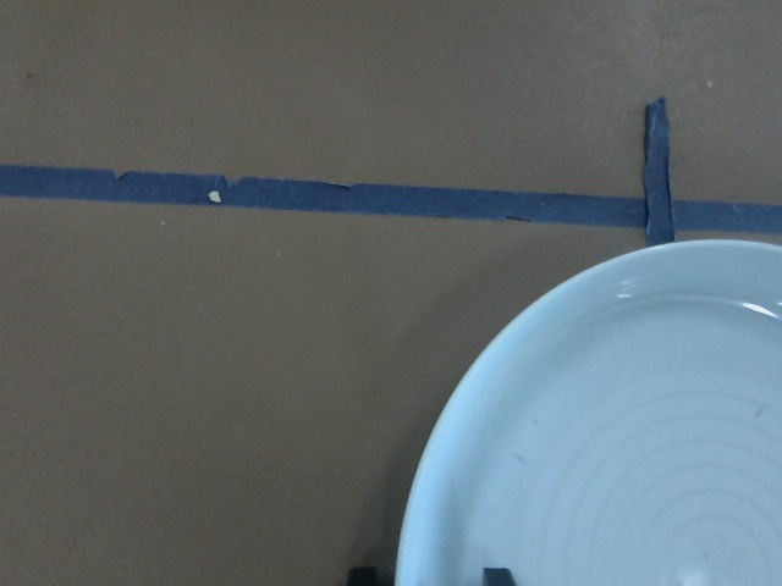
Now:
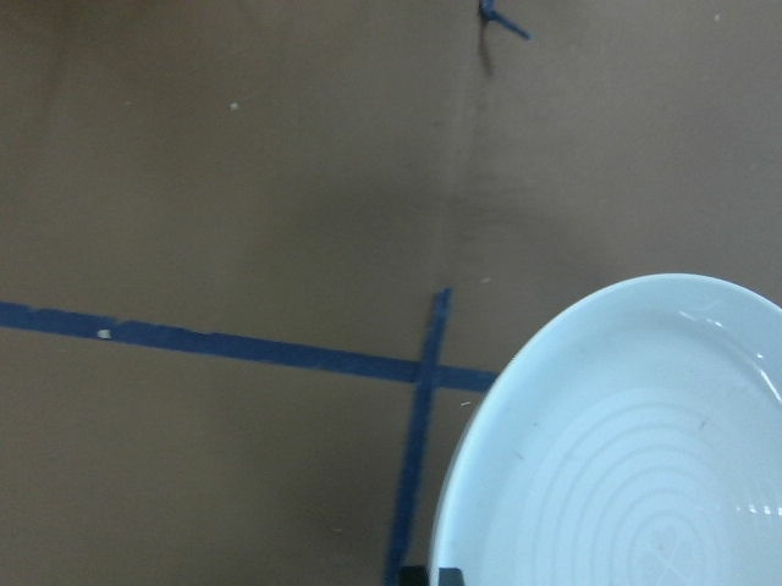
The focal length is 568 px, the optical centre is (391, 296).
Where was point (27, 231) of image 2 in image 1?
[103, 78]
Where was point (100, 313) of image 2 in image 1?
[208, 171]
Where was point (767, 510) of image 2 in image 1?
out of view
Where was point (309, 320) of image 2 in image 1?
[483, 156]
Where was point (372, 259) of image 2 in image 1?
[552, 70]
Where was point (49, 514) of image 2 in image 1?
[169, 448]
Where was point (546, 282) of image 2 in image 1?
out of view
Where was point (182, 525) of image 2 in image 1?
[354, 450]
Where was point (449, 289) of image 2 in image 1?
[663, 99]
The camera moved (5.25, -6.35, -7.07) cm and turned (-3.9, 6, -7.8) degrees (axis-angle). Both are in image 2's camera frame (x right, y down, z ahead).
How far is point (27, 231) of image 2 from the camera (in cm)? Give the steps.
Match in image 1: (103, 78)
Lens distortion: small
Corrected for the turn = (103, 78) rotated by (3.9, -6, 7.8) degrees = (52, -28)
Disparity in y = -28 - 231 = -259 px
Pixels from centre = -28 - 296 = -324 px
Depth = (focal length * move down - pixels from centre * move ahead) / disparity = (568 * (-6.35) - (-324) * (-7.07)) / (-259) = (-3606.8 - 2290.68) / (-259) = -5897.48 / (-259) = 22.8 cm
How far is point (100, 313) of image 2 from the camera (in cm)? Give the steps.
Match in image 1: (208, 171)
Lens distortion: small
Corrected for the turn = (208, 171) rotated by (3.9, -6, 7.8) degrees = (158, 95)
Disparity in y = 95 - 313 = -218 px
Pixels from centre = 95 - 296 = -201 px
Depth = (focal length * move down - pixels from centre * move ahead) / disparity = (568 * (-6.35) - (-201) * (-7.07)) / (-218) = (-3606.8 - 1421.07) / (-218) = -5027.87 / (-218) = 23.1 cm
